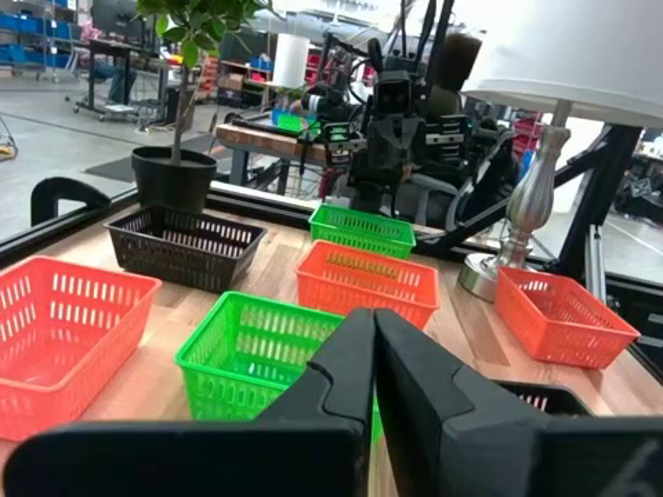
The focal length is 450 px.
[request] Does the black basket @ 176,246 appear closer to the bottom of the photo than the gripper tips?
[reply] No.
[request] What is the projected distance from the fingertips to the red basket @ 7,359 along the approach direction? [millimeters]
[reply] 194 millimeters forward.
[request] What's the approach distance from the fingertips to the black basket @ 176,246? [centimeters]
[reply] 35.9 centimeters ahead.
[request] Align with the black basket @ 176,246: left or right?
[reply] Going by the photo, left.
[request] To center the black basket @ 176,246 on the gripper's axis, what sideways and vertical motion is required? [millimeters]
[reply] It's 186 millimeters to the left and 104 millimeters down in the gripper's frame.
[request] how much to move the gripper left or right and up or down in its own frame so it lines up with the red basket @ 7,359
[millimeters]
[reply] Aligning the claw with the red basket @ 7,359 in the gripper's own frame takes 265 millimeters to the left and 139 millimeters down.
